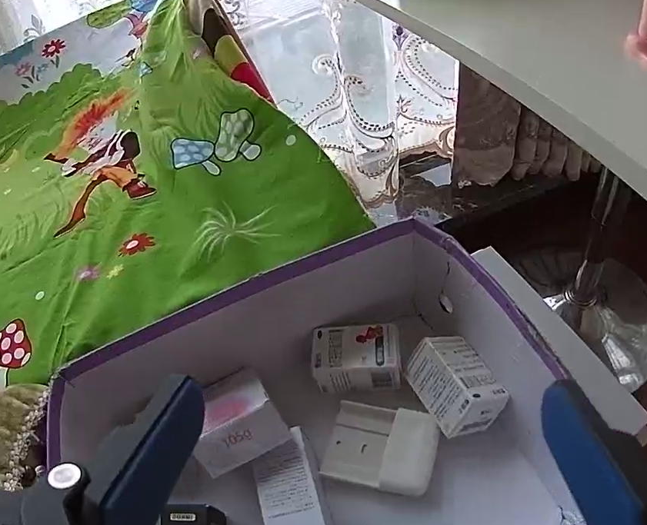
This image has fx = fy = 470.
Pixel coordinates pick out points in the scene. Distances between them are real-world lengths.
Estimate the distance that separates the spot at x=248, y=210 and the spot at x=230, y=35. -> approx 0.200 meters
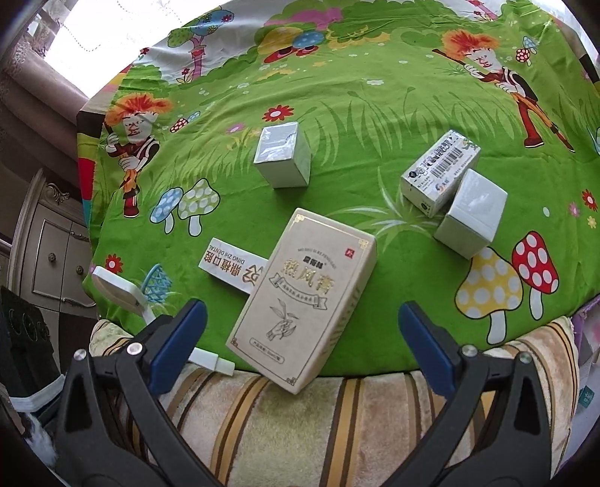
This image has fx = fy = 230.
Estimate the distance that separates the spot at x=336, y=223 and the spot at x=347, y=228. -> approx 0.007 meters
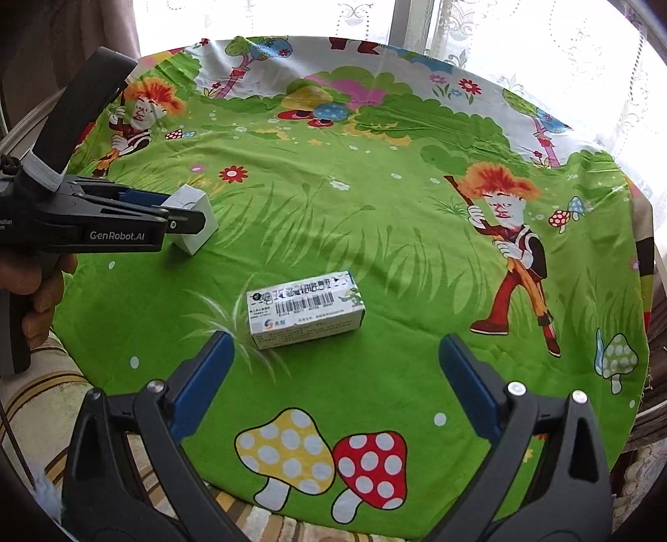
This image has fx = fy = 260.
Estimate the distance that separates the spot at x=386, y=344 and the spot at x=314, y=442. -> approx 0.084 meters
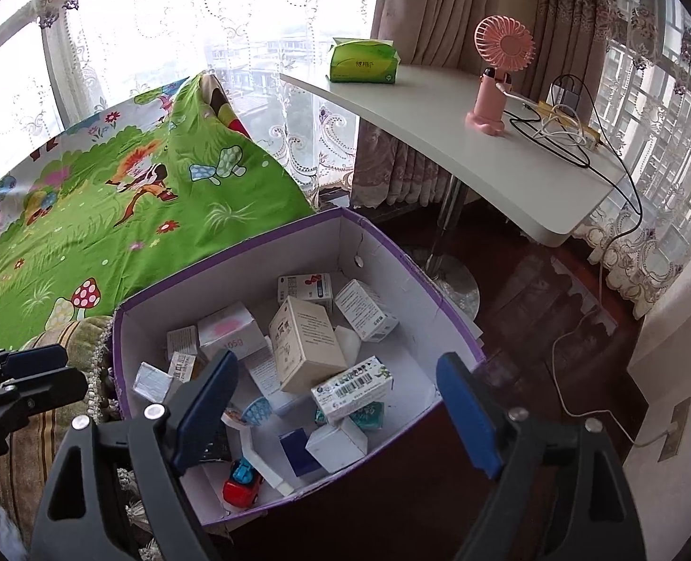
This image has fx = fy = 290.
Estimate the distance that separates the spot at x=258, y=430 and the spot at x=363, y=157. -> approx 0.935 meters
